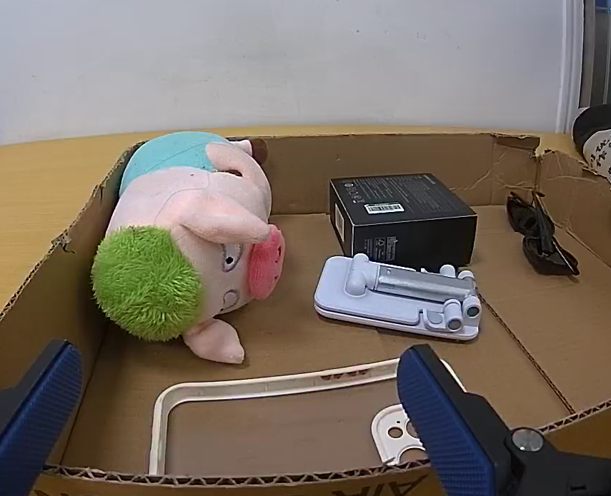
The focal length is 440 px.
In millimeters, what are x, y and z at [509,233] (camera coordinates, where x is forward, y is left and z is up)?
(397, -200, 12)

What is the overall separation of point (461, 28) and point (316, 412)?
867mm

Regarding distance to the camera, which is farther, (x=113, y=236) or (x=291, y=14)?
(x=291, y=14)

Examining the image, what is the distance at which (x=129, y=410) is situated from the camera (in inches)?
7.61

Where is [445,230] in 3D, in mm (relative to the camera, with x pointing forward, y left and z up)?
(315, -104, 12)

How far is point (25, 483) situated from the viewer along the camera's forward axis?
6.5 cm

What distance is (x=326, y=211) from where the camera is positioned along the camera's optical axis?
42.2 centimetres

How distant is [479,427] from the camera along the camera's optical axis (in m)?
0.078

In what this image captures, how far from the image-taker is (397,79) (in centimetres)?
83.2

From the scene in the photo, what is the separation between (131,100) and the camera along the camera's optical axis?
75.6cm

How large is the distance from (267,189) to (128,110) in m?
0.612

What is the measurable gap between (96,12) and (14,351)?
763mm

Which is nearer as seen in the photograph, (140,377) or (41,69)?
(140,377)

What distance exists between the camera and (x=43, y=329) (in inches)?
6.35

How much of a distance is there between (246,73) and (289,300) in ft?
2.015

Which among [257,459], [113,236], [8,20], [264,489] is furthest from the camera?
[8,20]

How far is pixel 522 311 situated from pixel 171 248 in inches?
9.30

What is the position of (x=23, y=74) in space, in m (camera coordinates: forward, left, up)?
(0.682, 0.543, 0.340)

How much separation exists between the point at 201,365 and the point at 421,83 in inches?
31.25

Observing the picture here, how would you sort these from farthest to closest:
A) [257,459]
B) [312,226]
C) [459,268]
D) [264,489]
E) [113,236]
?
[312,226], [459,268], [113,236], [257,459], [264,489]

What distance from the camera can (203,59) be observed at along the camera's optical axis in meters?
0.748

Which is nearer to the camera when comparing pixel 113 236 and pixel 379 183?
pixel 113 236

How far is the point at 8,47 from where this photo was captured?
649mm
